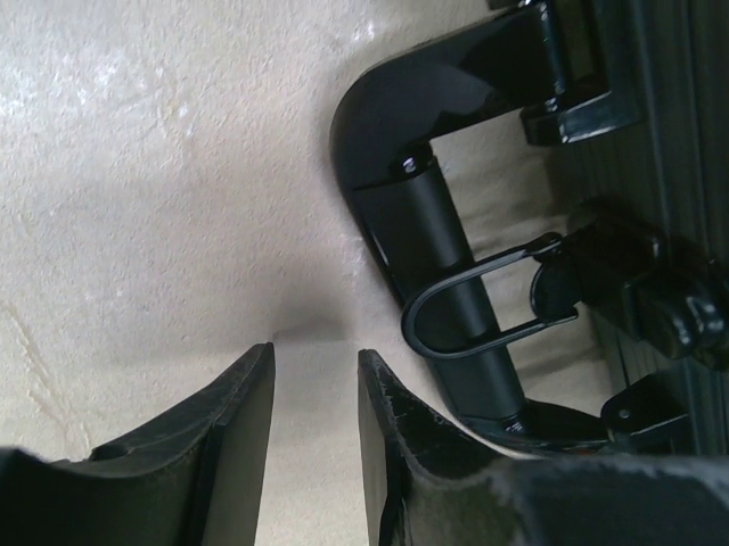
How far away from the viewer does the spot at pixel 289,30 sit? 4.7 inches.
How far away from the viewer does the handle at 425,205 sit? 4.8 inches.
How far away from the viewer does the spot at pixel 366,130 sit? 4.5 inches.
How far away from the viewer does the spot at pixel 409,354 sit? 6.7 inches.
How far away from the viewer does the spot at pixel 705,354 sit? 4.1 inches.
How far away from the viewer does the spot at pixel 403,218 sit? 4.9 inches.
